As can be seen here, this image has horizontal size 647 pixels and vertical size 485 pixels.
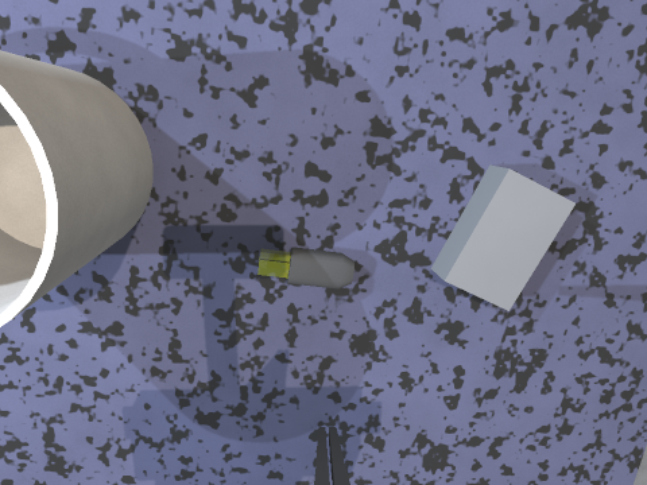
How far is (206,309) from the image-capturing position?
237 mm

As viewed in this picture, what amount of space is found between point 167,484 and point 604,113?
305 millimetres

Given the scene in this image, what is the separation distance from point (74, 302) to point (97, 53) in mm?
122

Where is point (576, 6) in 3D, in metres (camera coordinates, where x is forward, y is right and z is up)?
(0.220, 0.116, 0.109)

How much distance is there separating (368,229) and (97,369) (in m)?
0.161

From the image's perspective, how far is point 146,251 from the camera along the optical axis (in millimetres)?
226

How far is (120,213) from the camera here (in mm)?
178

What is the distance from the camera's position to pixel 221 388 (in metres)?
0.249

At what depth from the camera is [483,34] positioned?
21.8 cm

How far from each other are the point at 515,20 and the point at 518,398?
199 mm

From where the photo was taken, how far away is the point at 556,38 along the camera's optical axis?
222mm

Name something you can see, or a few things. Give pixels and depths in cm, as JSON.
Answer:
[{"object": "block", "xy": [502, 236], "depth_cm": 22.3}, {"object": "plug", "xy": [307, 267], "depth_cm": 22.2}]

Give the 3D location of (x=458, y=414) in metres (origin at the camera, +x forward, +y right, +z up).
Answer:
(0.268, 0.077, -0.098)

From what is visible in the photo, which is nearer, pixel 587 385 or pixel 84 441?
pixel 84 441

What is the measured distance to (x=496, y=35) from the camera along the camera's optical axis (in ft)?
0.719

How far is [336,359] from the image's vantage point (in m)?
0.252
